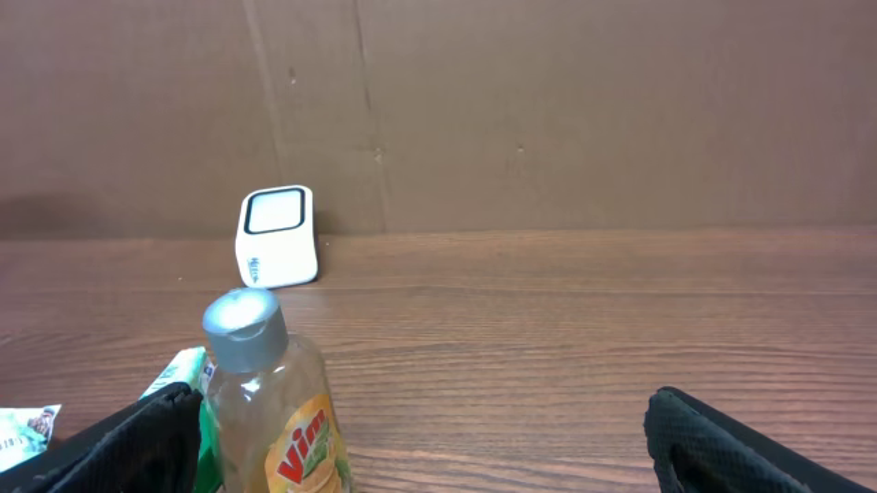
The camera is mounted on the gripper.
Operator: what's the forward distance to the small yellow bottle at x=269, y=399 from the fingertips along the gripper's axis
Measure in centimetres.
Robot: 7.1 centimetres.
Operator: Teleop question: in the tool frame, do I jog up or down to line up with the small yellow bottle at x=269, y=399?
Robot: Down.
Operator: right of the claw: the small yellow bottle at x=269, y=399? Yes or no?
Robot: No.
